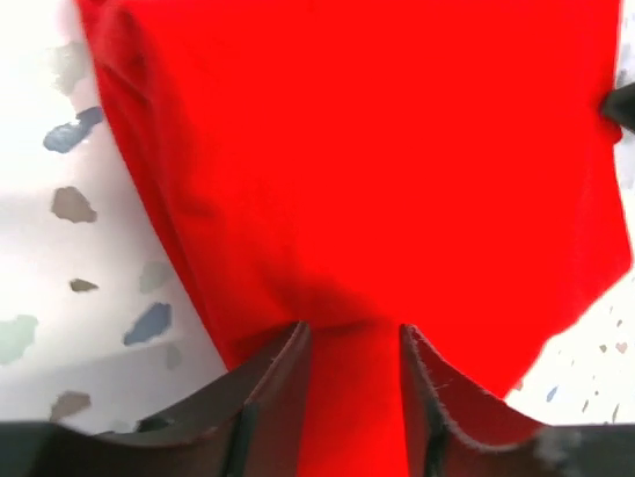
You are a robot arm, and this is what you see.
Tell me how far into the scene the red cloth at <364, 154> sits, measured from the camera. The camera is 0.154 m from the red cloth at <364, 154>.
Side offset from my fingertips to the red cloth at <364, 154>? Close to 0.004 m to the right.
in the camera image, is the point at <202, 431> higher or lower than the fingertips In the camera image, the point at <202, 431> appears lower than the fingertips.
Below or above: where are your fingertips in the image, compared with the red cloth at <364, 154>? The fingertips appear below the red cloth at <364, 154> in the image.
